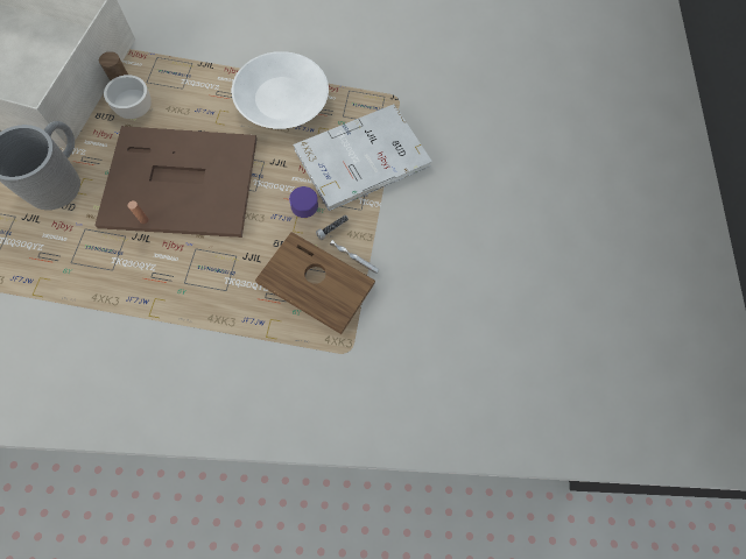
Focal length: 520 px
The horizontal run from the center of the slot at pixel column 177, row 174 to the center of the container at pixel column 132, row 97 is 159 mm.
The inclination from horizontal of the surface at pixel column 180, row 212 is 0 deg.
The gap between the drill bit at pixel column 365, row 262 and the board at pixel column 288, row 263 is 12 mm.
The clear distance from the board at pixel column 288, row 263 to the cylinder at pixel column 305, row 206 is 30 mm.
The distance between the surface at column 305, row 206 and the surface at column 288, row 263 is 87 mm.
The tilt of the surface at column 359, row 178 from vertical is 90 deg.
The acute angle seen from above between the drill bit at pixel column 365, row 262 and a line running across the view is 33 deg.
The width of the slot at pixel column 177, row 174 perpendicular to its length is 26 mm.
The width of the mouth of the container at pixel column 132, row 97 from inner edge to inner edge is 55 mm.
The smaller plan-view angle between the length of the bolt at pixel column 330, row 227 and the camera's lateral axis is 38 deg.
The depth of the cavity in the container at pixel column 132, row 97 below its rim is 25 mm.
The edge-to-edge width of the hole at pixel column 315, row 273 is 30 mm.
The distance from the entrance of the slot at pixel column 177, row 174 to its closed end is 7 mm.
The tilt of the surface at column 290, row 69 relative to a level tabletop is 33 deg.
